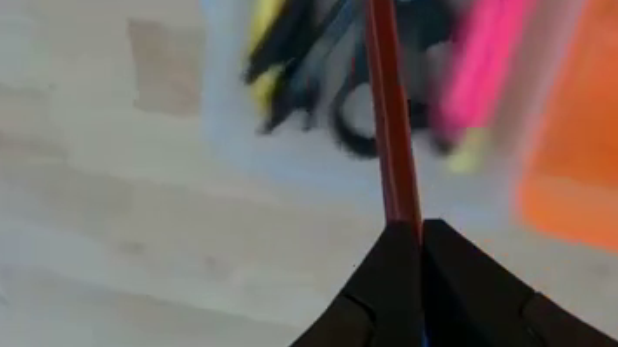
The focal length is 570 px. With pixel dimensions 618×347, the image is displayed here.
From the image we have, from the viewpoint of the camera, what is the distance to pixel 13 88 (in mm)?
321

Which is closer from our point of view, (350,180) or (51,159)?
(350,180)

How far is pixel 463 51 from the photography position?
0.766 ft

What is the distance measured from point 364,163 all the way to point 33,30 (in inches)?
7.14

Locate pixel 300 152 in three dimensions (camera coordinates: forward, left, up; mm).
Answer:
(291, 4, 11)

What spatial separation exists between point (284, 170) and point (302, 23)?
0.09 m

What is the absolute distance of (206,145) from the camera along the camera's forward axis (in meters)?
0.31

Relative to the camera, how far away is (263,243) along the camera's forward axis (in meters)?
0.34

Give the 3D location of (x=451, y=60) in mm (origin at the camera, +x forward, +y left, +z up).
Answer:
(237, -62, 49)

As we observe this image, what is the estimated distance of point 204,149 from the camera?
308mm

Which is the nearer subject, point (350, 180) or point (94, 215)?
point (350, 180)

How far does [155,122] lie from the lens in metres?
0.31

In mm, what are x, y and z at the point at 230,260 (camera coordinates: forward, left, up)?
(350, 46, -52)

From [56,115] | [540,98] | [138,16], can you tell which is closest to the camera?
[540,98]

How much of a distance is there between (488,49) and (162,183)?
0.643ft

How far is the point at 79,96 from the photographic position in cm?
31.1

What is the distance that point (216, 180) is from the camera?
31.8 centimetres

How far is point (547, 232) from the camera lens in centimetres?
27.8

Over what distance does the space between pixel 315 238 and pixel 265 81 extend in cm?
10.0

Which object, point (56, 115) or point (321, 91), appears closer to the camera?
point (321, 91)

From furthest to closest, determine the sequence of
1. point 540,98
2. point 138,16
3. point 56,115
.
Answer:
1. point 56,115
2. point 138,16
3. point 540,98

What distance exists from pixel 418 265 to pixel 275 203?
9.18 inches

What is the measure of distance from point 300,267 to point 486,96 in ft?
0.51
